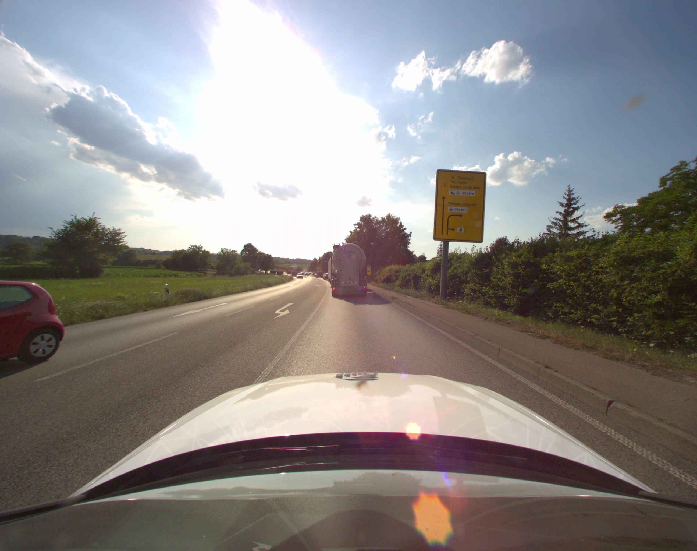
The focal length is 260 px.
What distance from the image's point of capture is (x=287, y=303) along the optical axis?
14.1 meters

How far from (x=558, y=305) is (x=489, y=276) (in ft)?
10.6

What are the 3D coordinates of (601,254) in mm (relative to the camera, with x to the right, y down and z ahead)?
(5746, -446, 6046)

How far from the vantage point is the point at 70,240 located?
35.3m

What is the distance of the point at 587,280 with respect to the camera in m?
6.05

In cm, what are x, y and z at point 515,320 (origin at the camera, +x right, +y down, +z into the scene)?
(438, 122, 703)

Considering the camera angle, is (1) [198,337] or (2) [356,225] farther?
(2) [356,225]

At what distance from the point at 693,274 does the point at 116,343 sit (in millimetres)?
11119

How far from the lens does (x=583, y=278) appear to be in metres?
6.11

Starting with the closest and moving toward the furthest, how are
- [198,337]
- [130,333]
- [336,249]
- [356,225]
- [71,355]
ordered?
[71,355]
[198,337]
[130,333]
[336,249]
[356,225]

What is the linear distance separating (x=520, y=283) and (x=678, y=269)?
3498mm

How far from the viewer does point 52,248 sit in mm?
35377

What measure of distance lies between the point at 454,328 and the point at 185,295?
14.6 meters

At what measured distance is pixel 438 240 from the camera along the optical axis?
13.1 meters

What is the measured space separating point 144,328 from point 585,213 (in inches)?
1717

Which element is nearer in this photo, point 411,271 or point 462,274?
point 462,274

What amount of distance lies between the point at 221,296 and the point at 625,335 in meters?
19.4

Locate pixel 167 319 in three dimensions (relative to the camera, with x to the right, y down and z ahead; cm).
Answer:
(-634, 154, 891)

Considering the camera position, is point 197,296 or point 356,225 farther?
point 356,225

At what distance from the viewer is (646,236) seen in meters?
5.64

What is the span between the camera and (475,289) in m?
10.5

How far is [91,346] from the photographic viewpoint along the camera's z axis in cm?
552

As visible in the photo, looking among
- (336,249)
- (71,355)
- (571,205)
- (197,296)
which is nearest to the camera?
(71,355)
